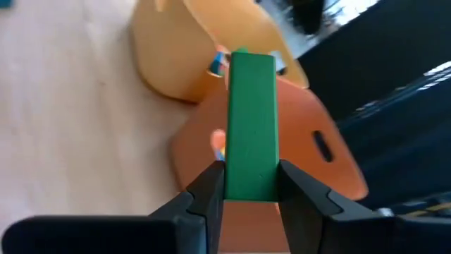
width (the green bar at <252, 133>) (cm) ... 2.4
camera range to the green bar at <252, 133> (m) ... 0.107
